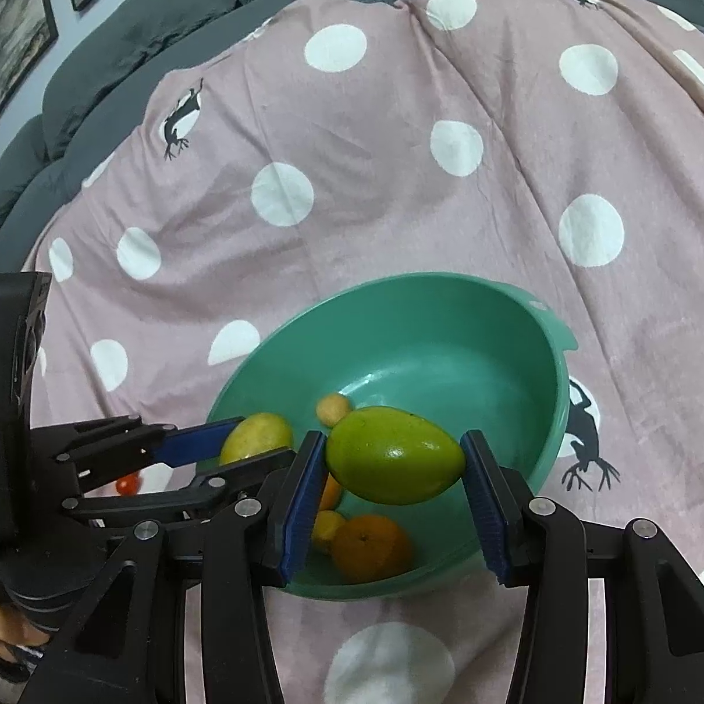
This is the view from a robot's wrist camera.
The range from the camera to the green bowl is 10.0 in.
From the image, the width of the green fruit located at column 386, row 455 is estimated at 1.7 in.
In this image, the depth of the green fruit located at column 386, row 455 is roughly 4.0 in.
Of the yellow-green fruit located at column 263, row 432 and the pink polka-dot sheet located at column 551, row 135, the lower depth value goes to the yellow-green fruit.
